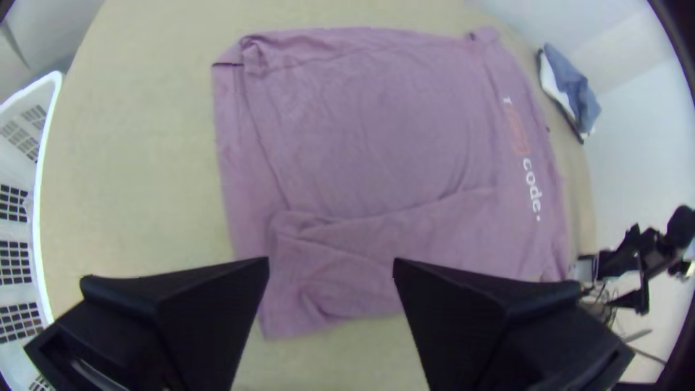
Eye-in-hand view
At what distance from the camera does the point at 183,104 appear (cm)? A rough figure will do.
20
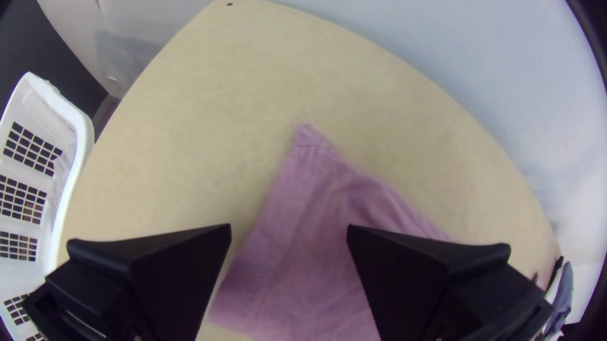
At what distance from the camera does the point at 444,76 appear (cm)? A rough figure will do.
20
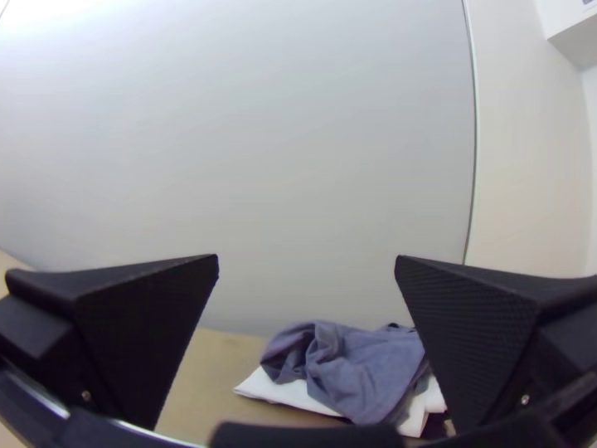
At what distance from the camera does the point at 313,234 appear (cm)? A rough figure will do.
64
